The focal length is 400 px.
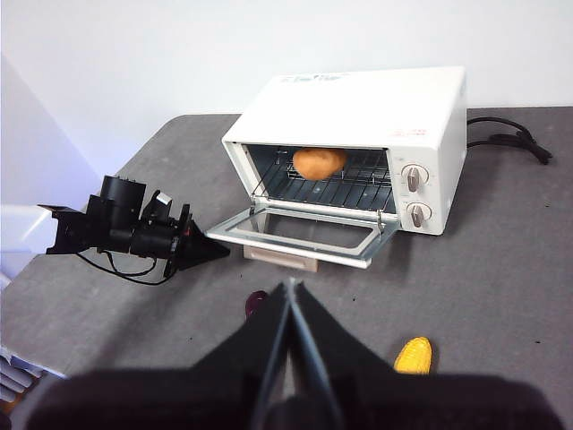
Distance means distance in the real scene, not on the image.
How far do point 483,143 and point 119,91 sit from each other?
1047 millimetres

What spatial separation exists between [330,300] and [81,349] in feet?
1.469

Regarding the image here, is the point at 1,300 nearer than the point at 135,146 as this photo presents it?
Yes

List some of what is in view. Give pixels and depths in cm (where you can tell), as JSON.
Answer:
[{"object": "black cord", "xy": [501, 138]}, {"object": "cream-white oven", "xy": [358, 99], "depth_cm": 64.7}, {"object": "oven door", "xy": [295, 235]}, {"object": "potato", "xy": [320, 161], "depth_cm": 65.6}, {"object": "bumpy yellow-orange vegetable", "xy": [414, 356], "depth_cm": 50.8}, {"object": "purple eggplant", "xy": [257, 304]}]

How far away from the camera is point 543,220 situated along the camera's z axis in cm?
63.6

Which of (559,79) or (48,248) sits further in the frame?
(559,79)

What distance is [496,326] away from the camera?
0.544 meters

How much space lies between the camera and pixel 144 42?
107.5 cm

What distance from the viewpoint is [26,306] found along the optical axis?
830mm

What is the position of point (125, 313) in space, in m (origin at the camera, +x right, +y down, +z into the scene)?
(-0.308, 0.183, 0.743)

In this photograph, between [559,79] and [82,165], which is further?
[82,165]

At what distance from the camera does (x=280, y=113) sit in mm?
685

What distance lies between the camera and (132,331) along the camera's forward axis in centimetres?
71.1

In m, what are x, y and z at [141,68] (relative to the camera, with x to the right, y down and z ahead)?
(-0.433, -0.413, 1.151)

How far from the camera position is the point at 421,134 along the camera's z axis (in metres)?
0.540

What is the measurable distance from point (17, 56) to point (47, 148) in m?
0.330

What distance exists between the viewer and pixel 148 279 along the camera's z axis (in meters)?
0.789

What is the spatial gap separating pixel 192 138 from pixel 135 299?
1.723 ft
